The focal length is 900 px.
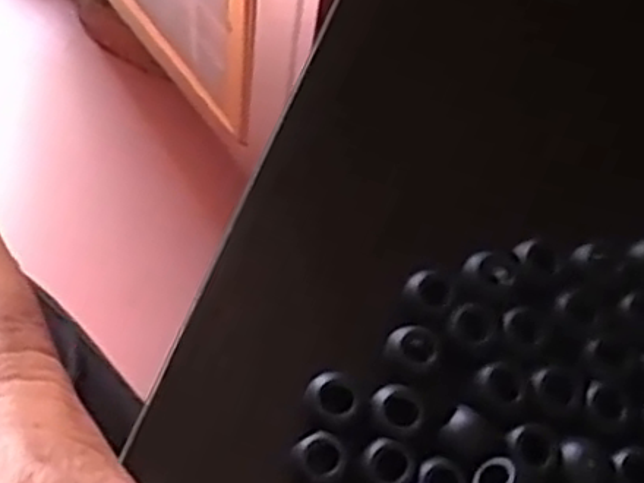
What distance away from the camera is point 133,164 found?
3.924 feet

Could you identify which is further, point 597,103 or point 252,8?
point 252,8

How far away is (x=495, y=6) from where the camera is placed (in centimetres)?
49.2

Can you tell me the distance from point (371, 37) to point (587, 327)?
0.347 metres

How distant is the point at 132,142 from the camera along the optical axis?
118.1 cm

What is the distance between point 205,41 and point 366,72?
0.303 meters

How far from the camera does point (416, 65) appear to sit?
1.840ft

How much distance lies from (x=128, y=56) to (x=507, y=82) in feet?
2.244

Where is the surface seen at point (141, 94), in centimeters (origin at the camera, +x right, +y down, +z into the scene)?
(-23.3, -19.0, 114.0)

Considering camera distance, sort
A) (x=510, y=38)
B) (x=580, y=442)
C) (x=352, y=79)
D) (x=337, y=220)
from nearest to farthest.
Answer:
1. (x=580, y=442)
2. (x=510, y=38)
3. (x=352, y=79)
4. (x=337, y=220)

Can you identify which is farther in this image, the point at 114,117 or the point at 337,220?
the point at 114,117

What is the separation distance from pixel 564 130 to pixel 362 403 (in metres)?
0.382

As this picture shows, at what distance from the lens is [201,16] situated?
0.814 m

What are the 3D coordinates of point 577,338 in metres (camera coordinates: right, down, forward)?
(0.066, 0.025, 0.240)

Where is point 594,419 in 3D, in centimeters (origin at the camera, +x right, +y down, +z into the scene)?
(6.8, 4.4, 23.2)

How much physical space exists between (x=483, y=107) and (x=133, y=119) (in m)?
0.694

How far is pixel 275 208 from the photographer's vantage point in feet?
2.305

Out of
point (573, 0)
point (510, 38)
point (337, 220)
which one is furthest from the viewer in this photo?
point (337, 220)

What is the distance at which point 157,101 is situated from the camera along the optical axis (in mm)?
1129

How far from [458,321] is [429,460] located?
3.7 cm

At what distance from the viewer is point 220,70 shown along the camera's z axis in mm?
846

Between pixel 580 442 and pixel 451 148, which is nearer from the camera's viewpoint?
pixel 580 442

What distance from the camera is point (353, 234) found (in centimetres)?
69.9
